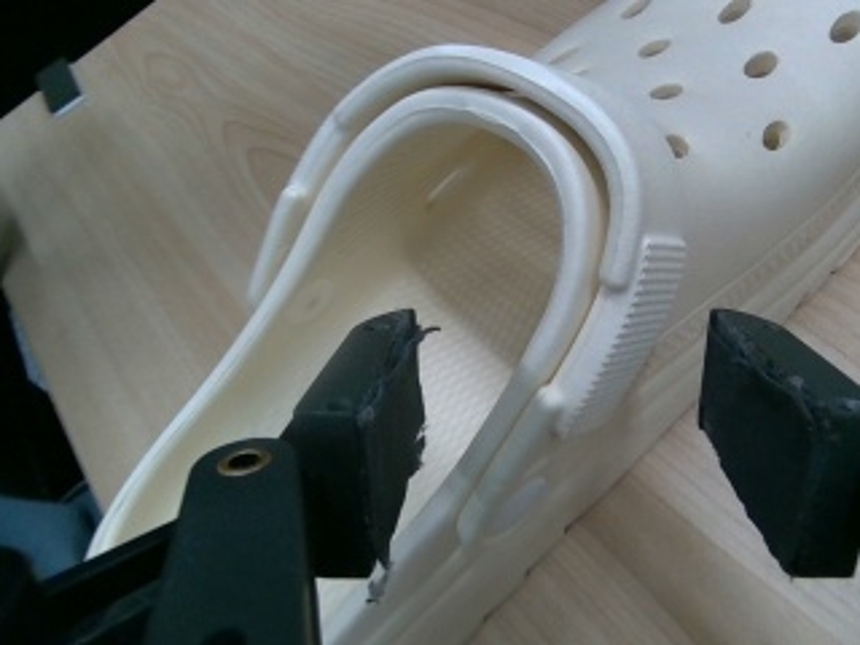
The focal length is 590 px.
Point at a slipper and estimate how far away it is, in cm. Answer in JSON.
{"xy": [565, 197], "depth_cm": 9.2}
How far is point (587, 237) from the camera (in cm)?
9.2
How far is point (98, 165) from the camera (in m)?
0.295
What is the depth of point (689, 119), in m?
0.124
